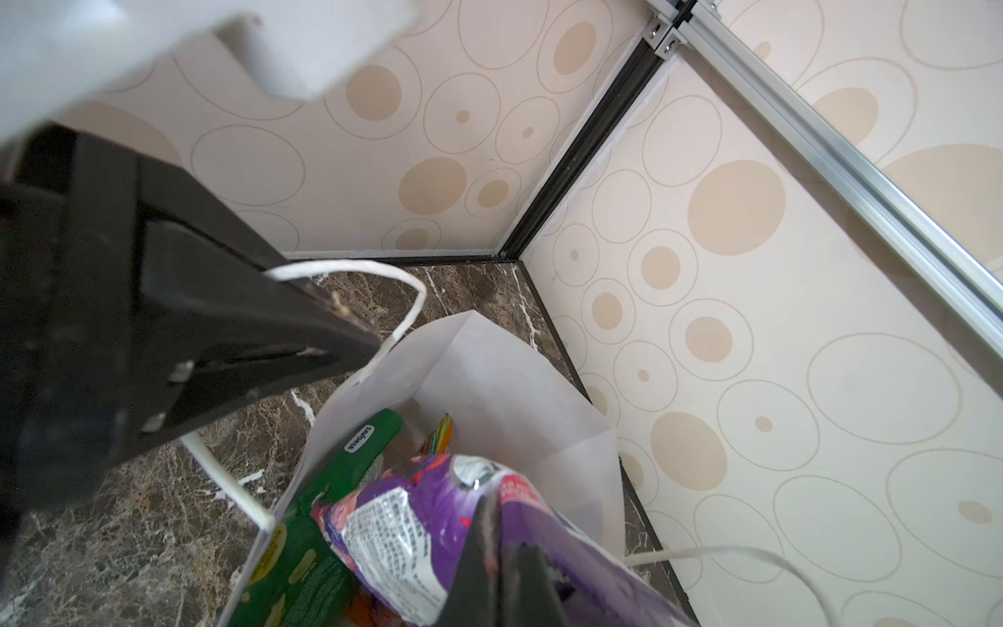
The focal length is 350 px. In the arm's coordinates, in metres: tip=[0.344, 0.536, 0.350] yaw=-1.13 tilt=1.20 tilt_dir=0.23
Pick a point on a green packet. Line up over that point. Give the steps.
Green packet: pixel (301, 589)
Going straight down, the gripper lands at: (467, 523)
Error right in the image ~ -0.032 m
Error up in the image ~ -0.008 m
Image right, in the arm's axes = (cos(yaw), sin(yaw)) = (cos(-1.13), sin(-1.13)) = (0.427, -0.904)
Image up, in the arm's axes = (-sin(yaw), cos(yaw)) = (0.904, 0.427)
Move = error right * image right + error up * image up = -0.032 * (0.427, -0.904) + (-0.008) * (0.904, 0.427) = (-0.021, 0.026) m
New position = tip + move = (0.344, 0.536) + (-0.021, 0.026) = (0.323, 0.562) m
Distance to move = sqrt((-0.021)**2 + 0.026**2) = 0.033 m
Lined up before the move (within 0.02 m)? 0.033 >= 0.02, so no
